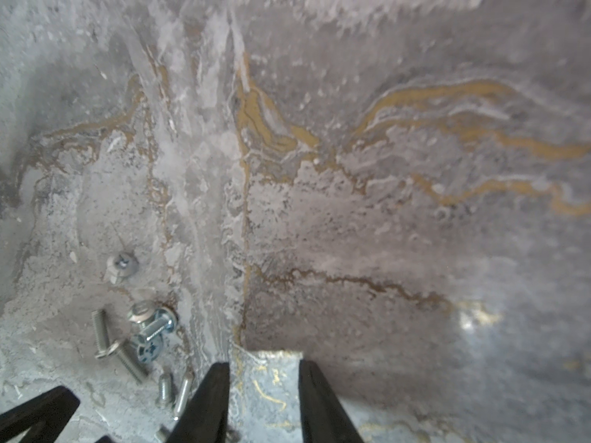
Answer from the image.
What is the current distance between the fingertips and the threaded screw located at (181, 397)? (in mm) Leave out the unit.
55
